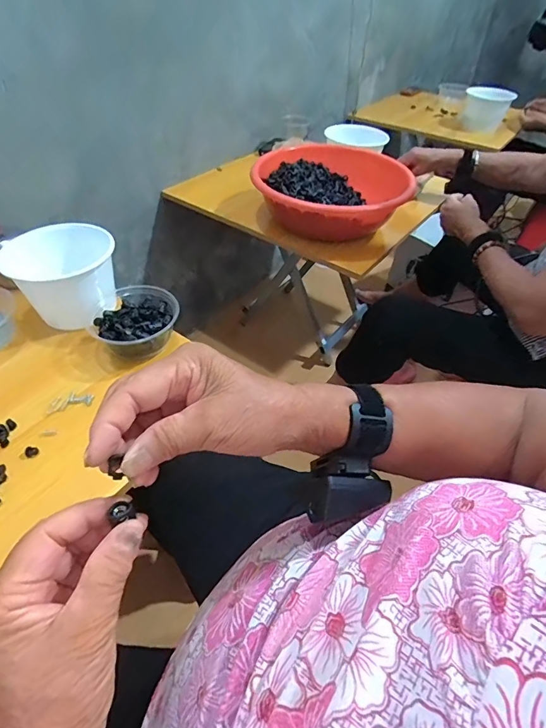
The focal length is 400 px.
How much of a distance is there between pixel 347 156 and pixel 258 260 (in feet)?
1.439

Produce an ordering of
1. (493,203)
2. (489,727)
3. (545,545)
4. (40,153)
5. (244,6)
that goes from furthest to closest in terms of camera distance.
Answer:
(493,203)
(244,6)
(40,153)
(545,545)
(489,727)

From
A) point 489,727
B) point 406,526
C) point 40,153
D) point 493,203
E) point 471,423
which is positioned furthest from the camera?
point 493,203

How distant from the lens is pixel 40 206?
0.806 meters

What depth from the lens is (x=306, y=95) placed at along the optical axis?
4.324 feet

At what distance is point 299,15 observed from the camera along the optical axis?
1.114m

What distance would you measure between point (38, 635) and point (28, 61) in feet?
3.015

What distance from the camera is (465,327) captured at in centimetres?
78.7

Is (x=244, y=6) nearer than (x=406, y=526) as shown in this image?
No

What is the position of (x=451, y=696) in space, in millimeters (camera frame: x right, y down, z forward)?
(69, 128, 154)

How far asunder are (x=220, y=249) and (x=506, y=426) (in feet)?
3.460

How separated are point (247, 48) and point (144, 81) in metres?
0.338

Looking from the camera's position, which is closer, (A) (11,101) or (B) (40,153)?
(A) (11,101)

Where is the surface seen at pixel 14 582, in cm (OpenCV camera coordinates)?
(-12.8, 10.9, 19.9)

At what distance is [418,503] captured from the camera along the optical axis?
244 mm

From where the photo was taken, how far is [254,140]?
1.177 m

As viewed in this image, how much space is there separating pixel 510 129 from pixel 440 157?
71.4cm

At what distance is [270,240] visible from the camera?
89.3 cm

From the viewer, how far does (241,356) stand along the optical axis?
129.9cm

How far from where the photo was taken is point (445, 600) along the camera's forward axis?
0.185 meters

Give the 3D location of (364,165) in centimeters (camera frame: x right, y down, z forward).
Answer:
(21.8, -47.4, 95.3)

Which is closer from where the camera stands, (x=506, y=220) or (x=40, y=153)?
(x=40, y=153)

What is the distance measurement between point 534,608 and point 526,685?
0.031m
